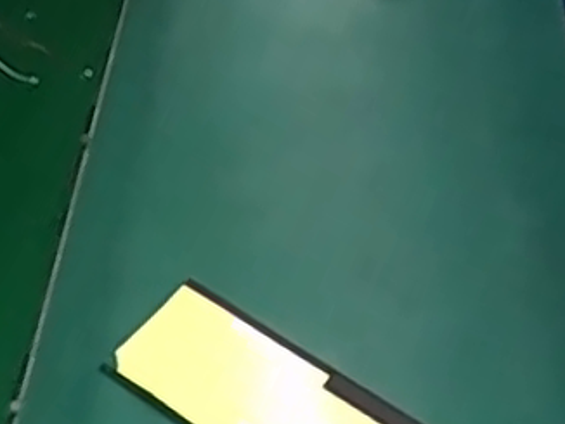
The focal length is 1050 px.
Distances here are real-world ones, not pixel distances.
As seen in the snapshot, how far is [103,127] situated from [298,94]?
0.539 feet

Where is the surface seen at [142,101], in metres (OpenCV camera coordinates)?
(-0.115, -0.092, 0.866)

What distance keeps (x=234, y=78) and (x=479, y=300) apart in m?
0.285

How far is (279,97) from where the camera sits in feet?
2.688

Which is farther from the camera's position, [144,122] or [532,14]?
[532,14]

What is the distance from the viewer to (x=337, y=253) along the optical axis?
0.727 metres

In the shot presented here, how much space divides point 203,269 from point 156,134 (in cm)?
15.4

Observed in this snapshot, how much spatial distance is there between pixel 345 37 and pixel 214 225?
0.755 ft

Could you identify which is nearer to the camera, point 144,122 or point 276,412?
point 276,412

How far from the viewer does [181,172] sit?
2.640 ft

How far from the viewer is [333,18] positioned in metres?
0.900

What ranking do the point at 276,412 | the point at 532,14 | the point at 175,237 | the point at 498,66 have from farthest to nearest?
1. the point at 532,14
2. the point at 498,66
3. the point at 175,237
4. the point at 276,412

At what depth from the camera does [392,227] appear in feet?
2.401

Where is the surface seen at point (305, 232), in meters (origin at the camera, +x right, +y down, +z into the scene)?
(0.016, 0.015, 0.733)

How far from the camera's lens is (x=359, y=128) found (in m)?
0.780

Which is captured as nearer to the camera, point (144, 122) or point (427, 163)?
point (427, 163)

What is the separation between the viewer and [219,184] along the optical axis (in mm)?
777

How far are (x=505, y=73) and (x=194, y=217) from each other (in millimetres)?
281

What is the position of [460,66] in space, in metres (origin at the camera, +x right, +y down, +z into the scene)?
(0.140, -0.115, 0.829)

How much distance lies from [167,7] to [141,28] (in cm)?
3.8

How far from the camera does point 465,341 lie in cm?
68.1

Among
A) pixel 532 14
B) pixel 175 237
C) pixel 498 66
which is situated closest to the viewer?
pixel 175 237

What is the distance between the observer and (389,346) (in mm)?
675
